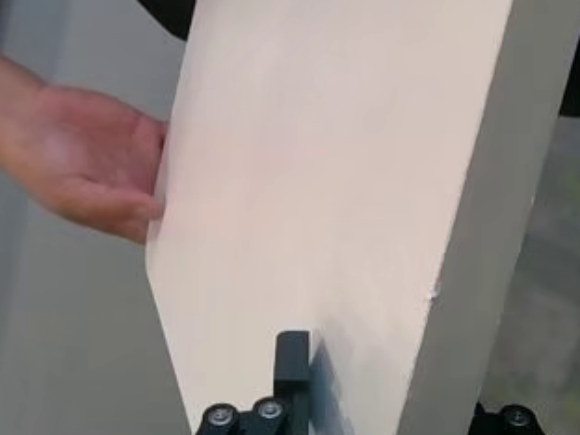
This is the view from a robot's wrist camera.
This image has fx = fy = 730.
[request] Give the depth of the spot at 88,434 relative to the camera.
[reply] 1.447 metres.
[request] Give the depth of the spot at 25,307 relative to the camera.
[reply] 1.345 metres.
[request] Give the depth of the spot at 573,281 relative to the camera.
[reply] 1.204 metres.
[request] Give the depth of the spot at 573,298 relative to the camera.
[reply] 1.198 metres.
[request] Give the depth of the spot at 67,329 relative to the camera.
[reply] 1.380 metres.
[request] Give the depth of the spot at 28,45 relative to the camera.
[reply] 1.228 metres.
